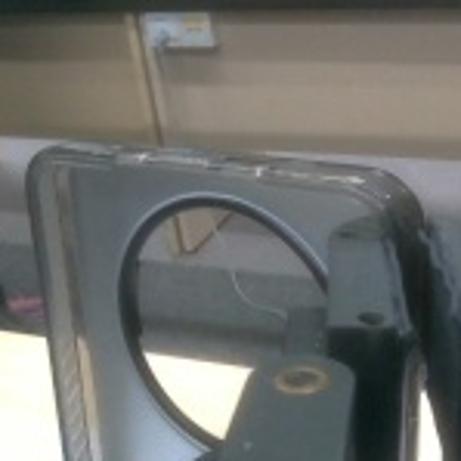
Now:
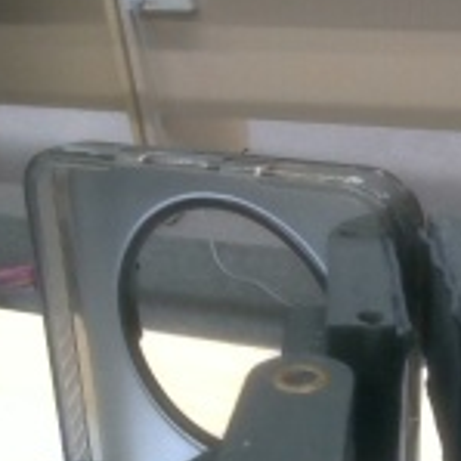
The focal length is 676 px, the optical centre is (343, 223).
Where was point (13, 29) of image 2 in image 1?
[42, 66]
